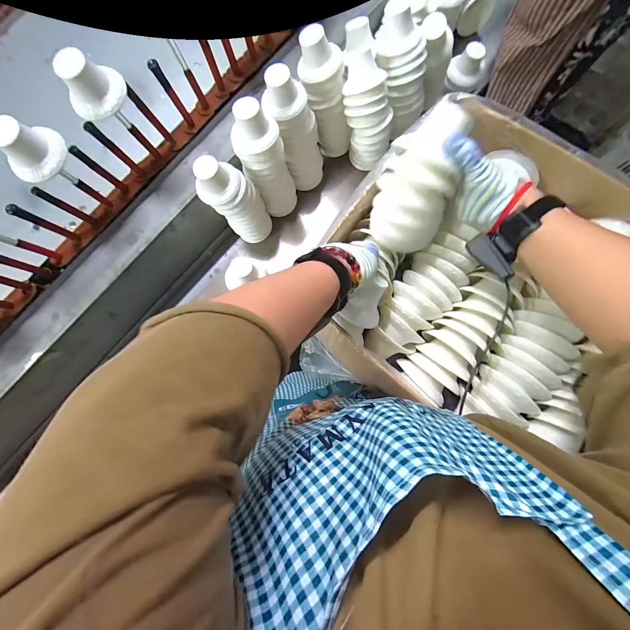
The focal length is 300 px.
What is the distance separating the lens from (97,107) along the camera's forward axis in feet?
1.670

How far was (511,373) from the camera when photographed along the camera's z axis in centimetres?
43.1

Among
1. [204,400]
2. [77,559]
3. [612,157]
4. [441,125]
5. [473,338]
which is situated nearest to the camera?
[77,559]

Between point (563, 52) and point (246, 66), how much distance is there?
0.790m

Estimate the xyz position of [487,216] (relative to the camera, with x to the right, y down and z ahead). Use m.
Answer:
(0.227, -0.130, 0.389)

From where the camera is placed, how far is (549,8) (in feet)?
2.279

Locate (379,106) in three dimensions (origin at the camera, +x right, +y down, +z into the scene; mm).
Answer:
(144, -466, 663)

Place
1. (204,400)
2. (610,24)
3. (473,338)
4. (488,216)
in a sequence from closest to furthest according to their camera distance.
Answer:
(204,400) → (488,216) → (473,338) → (610,24)

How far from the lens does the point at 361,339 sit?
466mm

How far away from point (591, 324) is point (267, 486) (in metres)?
0.374

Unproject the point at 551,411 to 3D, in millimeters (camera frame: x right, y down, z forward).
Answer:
(344, 141, 431)

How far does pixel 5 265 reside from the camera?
0.606 meters

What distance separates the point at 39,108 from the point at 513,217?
137.8 centimetres

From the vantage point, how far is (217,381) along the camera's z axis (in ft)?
0.548

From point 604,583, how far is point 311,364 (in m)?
0.529

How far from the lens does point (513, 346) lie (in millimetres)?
442

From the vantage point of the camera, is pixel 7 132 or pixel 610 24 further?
pixel 610 24

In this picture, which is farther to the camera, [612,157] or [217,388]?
[612,157]

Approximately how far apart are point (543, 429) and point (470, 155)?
391 millimetres

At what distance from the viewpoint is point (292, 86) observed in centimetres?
59.8

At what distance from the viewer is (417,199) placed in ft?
1.244

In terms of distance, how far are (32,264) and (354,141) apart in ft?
2.634

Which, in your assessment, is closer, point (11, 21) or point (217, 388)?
point (217, 388)
